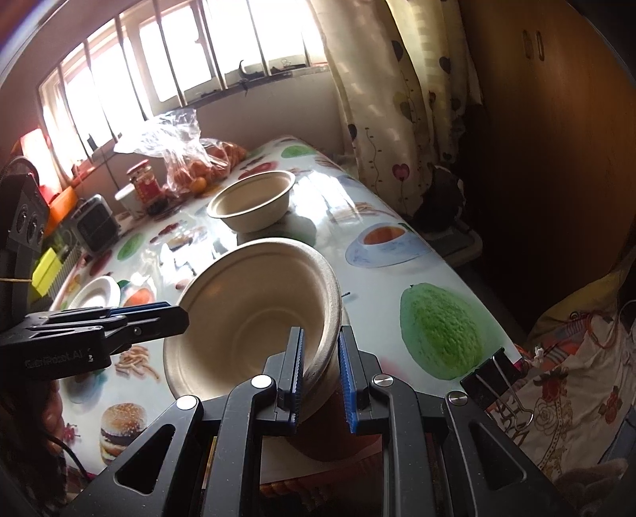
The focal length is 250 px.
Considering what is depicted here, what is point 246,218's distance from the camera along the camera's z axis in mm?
283

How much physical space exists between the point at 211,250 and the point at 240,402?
296mm

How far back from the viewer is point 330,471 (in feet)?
0.406

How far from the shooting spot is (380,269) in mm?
233

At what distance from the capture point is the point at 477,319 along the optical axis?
17.6cm

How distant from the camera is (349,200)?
33.1 cm

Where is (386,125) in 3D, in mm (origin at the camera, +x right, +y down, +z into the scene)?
(157, -329, 468)

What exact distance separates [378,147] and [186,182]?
1.501 feet

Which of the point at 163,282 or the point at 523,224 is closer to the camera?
the point at 163,282

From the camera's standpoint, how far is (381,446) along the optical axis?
129 millimetres

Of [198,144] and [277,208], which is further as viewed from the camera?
[198,144]

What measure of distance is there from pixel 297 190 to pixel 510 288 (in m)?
0.900

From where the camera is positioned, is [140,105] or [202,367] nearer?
[202,367]

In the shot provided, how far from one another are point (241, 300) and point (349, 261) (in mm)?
117

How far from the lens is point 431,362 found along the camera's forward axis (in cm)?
16.1

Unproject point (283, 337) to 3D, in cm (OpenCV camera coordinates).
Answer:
(-2.5, 5.0, 17.6)

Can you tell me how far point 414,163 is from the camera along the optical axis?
1.627ft

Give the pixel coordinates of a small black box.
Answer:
(95, 223)

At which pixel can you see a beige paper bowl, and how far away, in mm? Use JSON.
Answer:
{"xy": [254, 314], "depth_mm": 189}
